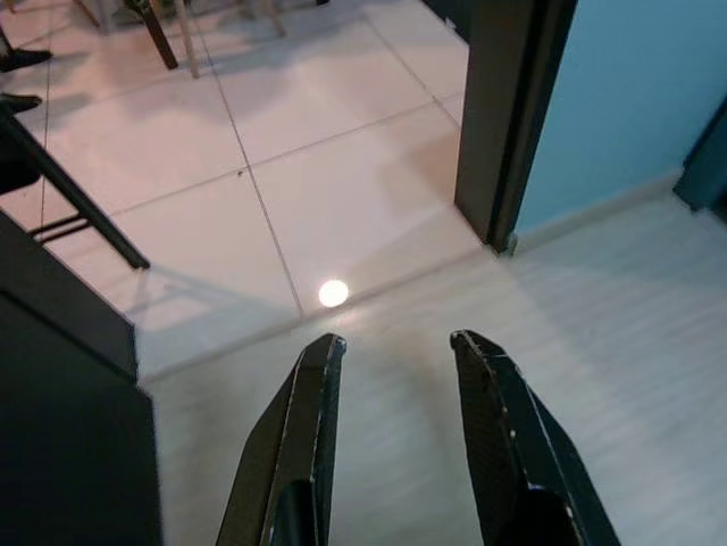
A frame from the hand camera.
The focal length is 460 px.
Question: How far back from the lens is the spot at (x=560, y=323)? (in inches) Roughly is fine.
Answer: Approximately 35 inches.

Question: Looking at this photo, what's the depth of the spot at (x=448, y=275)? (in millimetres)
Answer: Approximately 968 millimetres.

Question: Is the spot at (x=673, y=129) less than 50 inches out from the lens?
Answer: Yes.

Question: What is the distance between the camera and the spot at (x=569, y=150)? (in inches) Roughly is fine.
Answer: Approximately 30 inches.

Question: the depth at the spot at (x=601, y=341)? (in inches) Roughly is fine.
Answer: Approximately 34 inches.

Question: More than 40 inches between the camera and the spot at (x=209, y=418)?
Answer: No.

